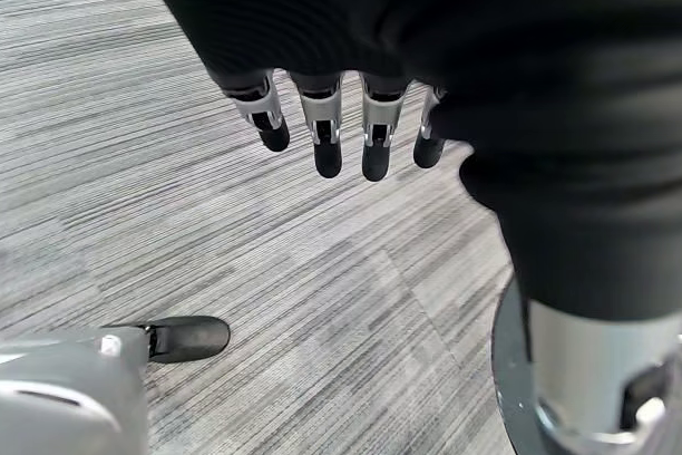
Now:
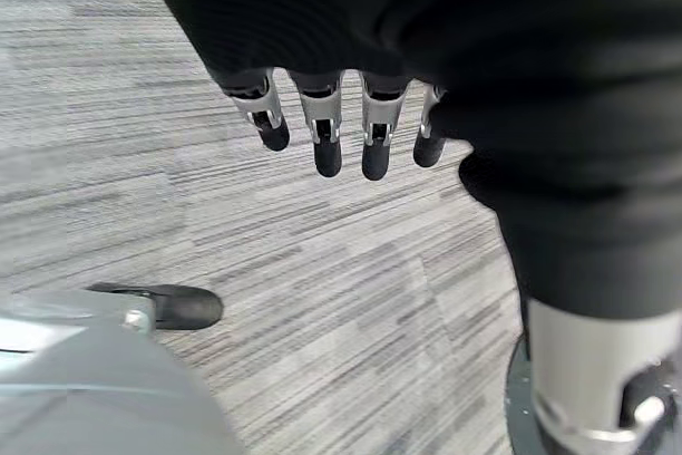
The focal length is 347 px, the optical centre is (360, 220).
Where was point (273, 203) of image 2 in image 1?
[188, 226]
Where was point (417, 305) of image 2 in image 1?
[390, 303]
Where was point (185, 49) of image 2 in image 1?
[59, 87]
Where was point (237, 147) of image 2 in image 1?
[135, 175]
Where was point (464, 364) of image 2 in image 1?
[464, 359]
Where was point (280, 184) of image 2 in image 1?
[194, 204]
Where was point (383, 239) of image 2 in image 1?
[335, 238]
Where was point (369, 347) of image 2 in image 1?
[338, 363]
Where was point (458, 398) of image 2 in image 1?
[464, 401]
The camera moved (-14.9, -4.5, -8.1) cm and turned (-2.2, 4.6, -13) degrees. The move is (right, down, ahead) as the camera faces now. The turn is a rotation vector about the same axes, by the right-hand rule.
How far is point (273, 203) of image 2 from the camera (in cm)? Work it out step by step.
In image 1: (188, 226)
Lens distortion: small
With the camera's turn undone = (188, 226) rotated by (2.2, -4.6, 13) degrees = (156, 169)
Shift in x = 156 - 273 = -117 px
Pixels from centre = 156 - 360 = -204 px
Depth = (focal length × move right - pixels from centre × move ahead) / shift = (347 × (-14.9) - (-204) × (-8.1)) / (-117) = (-5170.3 - 1652.4) / (-117) = -6822.7 / (-117) = 58.3 cm
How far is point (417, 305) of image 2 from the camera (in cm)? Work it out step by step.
In image 1: (390, 303)
Lens distortion: small
With the camera's turn undone = (390, 303) rotated by (2.2, -4.6, 13) degrees = (344, 290)
Shift in x = 344 - 417 = -73 px
Pixels from centre = 344 - 360 = -16 px
Depth = (focal length × move right - pixels from centre × move ahead) / shift = (347 × (-14.9) - (-16) × (-8.1)) / (-73) = (-5170.3 - 129.6) / (-73) = -5299.9 / (-73) = 72.6 cm
